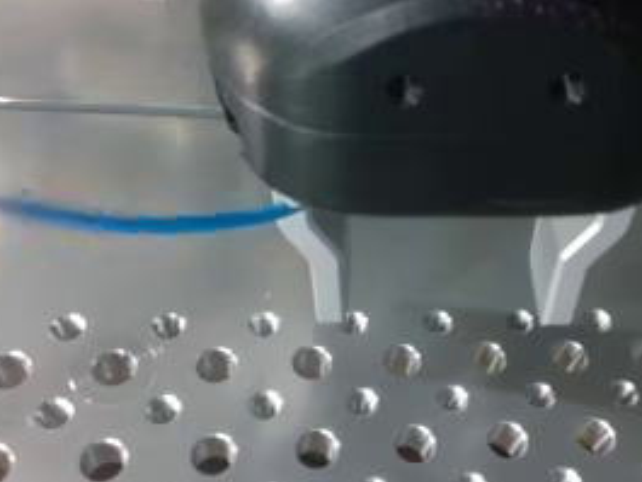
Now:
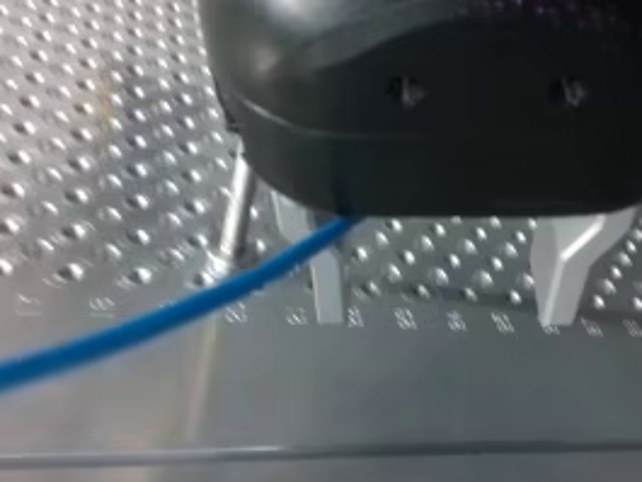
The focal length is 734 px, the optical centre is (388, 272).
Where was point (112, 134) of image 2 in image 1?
out of view
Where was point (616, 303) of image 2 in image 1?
out of view
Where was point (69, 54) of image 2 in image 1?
out of view
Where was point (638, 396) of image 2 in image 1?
out of view
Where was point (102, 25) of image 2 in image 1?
out of view
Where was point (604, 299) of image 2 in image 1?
out of view
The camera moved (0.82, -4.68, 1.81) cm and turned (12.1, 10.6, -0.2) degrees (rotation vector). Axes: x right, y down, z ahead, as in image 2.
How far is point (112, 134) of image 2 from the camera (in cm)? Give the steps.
In image 1: out of view, so can't triangulate
Depth by eye ≈ 29.4 cm
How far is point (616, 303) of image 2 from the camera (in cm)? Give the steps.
In image 1: out of view, so can't triangulate
Depth by eye ≈ 30.8 cm
